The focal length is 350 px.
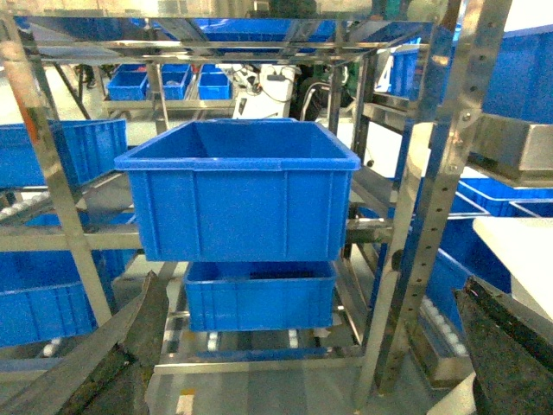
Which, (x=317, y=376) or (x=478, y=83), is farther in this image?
(x=317, y=376)

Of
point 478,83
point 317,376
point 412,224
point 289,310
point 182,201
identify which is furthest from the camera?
point 317,376

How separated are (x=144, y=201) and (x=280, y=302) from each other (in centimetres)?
56.0

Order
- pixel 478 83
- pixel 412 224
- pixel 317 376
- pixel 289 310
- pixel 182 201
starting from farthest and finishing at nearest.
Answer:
pixel 317 376
pixel 289 310
pixel 412 224
pixel 478 83
pixel 182 201

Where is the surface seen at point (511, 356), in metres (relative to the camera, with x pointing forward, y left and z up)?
(0.078, -0.051, -0.031)

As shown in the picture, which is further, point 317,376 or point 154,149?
point 317,376

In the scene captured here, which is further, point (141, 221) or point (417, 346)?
point (417, 346)

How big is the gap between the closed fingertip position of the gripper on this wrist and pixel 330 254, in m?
0.47

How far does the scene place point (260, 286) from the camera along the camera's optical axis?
94.8 cm

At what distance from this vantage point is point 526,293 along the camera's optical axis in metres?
0.53

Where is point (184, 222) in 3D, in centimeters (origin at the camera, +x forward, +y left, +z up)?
(52.8, 15.0, -1.0)

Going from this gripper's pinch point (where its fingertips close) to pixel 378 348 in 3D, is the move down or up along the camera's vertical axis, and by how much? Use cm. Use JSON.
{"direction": "down", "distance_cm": 32.3}

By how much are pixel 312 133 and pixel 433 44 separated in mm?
408

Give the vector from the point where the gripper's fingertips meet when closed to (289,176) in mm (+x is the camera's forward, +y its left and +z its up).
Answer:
(403, 1, 79)

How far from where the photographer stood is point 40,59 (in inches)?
23.04

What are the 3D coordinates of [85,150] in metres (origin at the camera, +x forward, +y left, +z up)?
(1.001, 0.569, 0.190)

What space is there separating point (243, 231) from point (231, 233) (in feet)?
0.06

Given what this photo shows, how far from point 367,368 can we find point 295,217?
2.038 ft

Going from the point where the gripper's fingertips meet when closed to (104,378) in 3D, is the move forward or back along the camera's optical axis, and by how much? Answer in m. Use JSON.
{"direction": "back", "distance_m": 0.026}

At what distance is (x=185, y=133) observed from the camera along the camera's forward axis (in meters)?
0.85

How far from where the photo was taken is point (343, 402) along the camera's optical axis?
1.09m

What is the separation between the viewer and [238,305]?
0.97 meters

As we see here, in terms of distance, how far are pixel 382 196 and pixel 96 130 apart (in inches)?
33.90

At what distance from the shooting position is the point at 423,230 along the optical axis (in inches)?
30.28

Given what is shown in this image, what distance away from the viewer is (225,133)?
3.027 ft

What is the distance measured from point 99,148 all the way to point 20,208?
315 mm

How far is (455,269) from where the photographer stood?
886 mm
